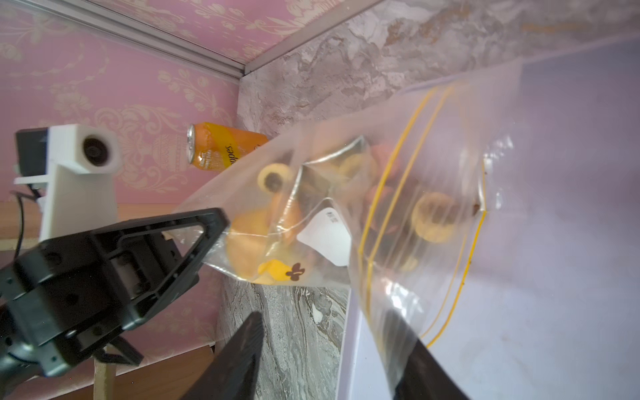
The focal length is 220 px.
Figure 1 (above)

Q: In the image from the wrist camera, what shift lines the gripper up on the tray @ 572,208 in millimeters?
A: Right by 124 mm, up by 33 mm.
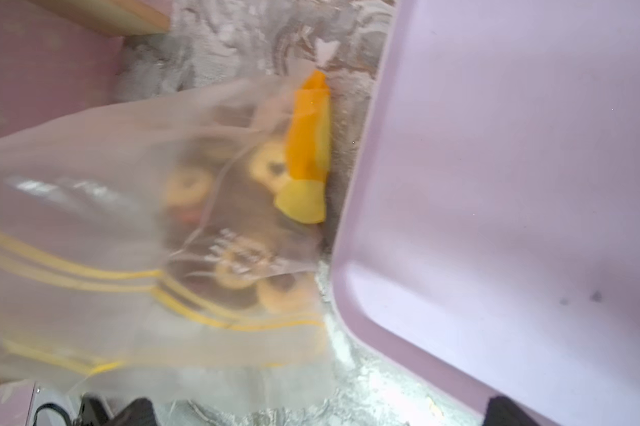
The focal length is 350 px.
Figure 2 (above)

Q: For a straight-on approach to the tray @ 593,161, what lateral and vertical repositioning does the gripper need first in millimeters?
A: Right by 110 mm, up by 47 mm.
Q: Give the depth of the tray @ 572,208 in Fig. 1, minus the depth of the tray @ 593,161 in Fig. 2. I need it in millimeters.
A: -27 mm.
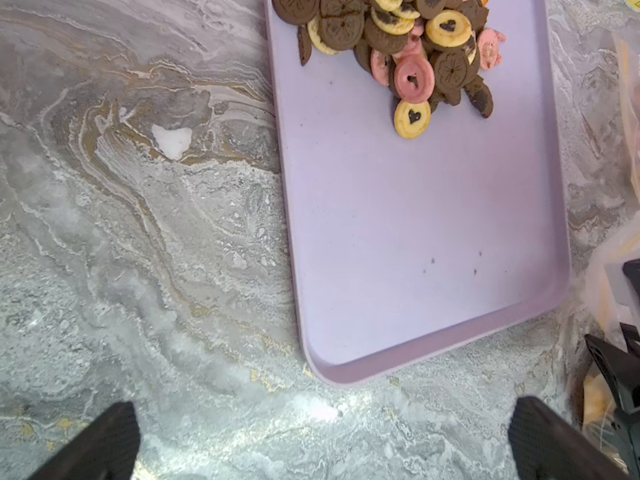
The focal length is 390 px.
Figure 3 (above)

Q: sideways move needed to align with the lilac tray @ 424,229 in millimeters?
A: Right by 75 mm.
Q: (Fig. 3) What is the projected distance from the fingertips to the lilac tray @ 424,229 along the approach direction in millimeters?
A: Roughly 191 mm.
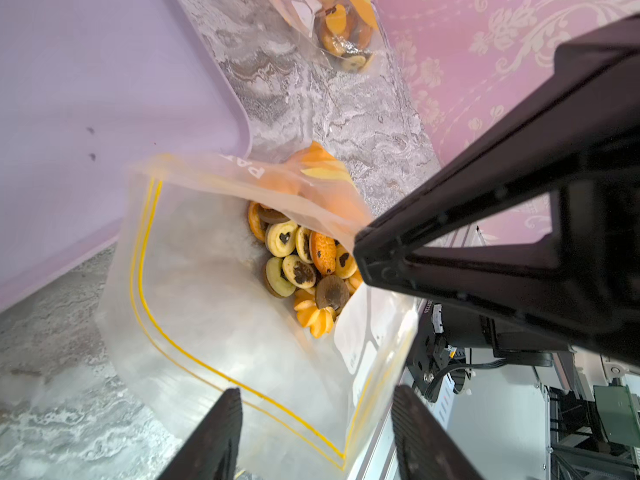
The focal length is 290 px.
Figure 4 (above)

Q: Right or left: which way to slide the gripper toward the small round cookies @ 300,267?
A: Left.
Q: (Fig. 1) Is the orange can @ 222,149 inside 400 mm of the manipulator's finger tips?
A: Yes.
